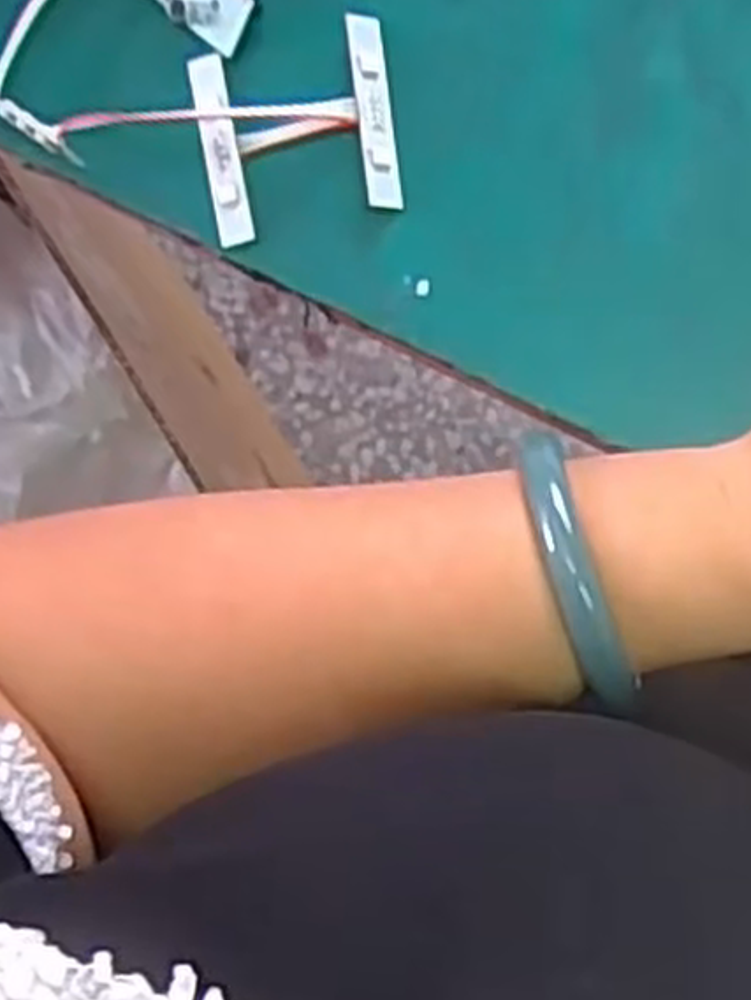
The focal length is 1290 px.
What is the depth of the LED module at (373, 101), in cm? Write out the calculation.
Edge pixels: (362, 14), (387, 211)
Actual size ≈ 5.6 cm
Size in pixels = √((387 - 362)² + (211 - 14)²) = 199 px
Depth = focal length · actual size / size in pixels = 1290 · 5.6 / 199 = 36.3 cm
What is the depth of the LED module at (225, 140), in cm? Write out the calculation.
Edge pixels: (202, 55), (239, 248)
Actual size ≈ 5.6 cm
Size in pixels = √((239 - 202)² + (248 - 55)²) = 197 px
Depth = focal length · actual size / size in pixels = 1290 · 5.6 / 197 = 36.7 cm
